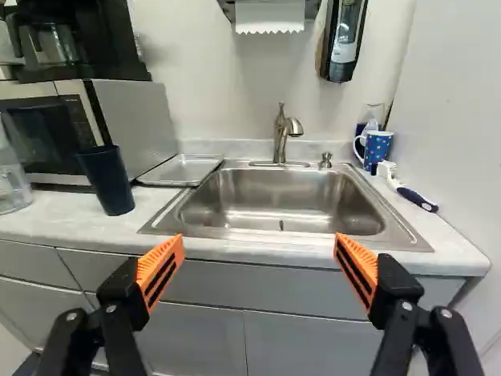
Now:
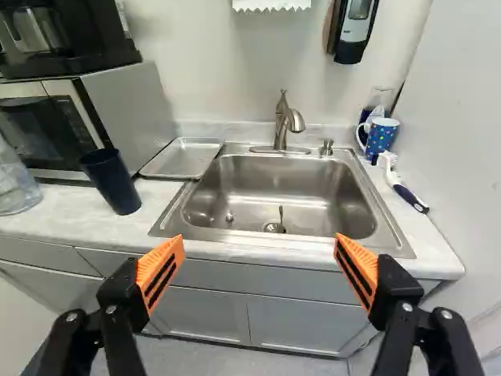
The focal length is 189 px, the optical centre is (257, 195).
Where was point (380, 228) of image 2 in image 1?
[390, 226]
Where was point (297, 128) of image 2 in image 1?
[296, 131]
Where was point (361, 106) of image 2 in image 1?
[355, 122]
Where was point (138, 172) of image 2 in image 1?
[136, 179]
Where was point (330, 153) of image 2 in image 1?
[329, 166]
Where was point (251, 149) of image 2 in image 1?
[251, 163]
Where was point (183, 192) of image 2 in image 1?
[180, 196]
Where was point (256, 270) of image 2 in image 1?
[255, 273]
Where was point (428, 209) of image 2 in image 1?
[437, 207]
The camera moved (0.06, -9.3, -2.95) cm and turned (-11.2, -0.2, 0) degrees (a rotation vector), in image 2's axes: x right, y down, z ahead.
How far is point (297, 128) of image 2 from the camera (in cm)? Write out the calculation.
In image 1: (296, 131)
Lens distortion: small
With the camera's turn undone = (296, 131) rotated by (11.2, 0.2, 0) degrees = (300, 86)
Parallax in y = 86 − 128 = -42 px
Pixels from centre = 86 − 195 = -109 px
Depth = (focal length × move down − pixels from centre × move ahead) / parallax = (189 × (-9.3) − (-109) × (-2.95)) / (-42) = (-1757.7 − 321.55) / (-42) = -2079.25 / (-42) = 49.5 cm
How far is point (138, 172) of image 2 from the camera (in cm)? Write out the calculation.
In image 1: (136, 179)
Lens distortion: small
With the camera's turn undone = (136, 179) rotated by (11.2, 0.2, 0) degrees = (133, 141)
Parallax in y = 141 − 172 = -31 px
Pixels from centre = 141 − 195 = -54 px
Depth = (focal length × move down − pixels from centre × move ahead) / parallax = (189 × (-9.3) − (-54) × (-2.95)) / (-31) = (-1757.7 − 159.3) / (-31) = -1917 / (-31) = 61.8 cm
